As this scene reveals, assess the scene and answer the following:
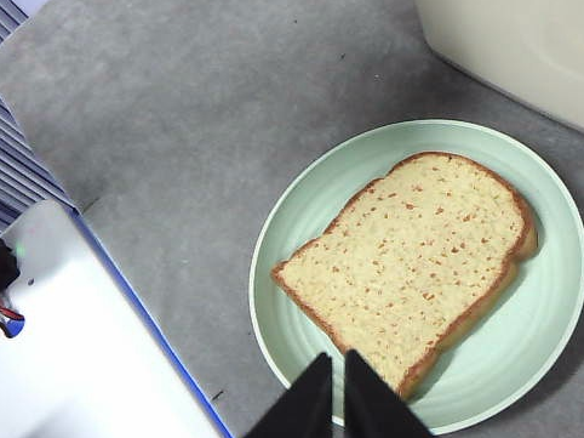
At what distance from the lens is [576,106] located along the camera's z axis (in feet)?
0.99

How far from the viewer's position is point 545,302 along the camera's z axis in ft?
0.97

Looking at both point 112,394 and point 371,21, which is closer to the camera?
point 112,394

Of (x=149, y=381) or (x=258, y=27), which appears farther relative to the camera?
(x=258, y=27)

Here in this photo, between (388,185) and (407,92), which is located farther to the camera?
(407,92)

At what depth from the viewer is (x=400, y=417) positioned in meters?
0.09

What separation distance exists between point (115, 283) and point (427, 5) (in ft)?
1.00

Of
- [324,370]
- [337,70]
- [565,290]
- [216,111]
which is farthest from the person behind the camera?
[216,111]

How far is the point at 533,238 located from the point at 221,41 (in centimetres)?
35.5

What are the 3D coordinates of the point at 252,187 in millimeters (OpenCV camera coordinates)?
(-30, -24, 429)

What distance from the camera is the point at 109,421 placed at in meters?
0.38

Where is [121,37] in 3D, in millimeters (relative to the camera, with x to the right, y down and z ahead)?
(-178, -191, 602)

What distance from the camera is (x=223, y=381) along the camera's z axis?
0.36 metres

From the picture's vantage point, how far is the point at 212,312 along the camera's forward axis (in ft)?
1.27

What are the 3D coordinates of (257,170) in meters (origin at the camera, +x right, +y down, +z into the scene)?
(-0.027, -0.038, 0.436)

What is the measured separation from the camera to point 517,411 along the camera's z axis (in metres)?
0.28

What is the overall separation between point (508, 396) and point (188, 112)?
35.7 centimetres

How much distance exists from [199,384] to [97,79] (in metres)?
0.36

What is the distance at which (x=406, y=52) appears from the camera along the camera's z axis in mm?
431

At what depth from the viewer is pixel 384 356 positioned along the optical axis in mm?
296

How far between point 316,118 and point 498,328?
22.0cm

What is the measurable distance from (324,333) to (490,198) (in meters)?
0.13

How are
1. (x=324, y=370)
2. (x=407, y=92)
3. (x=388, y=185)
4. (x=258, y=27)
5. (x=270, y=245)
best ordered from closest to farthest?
(x=324, y=370) < (x=388, y=185) < (x=270, y=245) < (x=407, y=92) < (x=258, y=27)
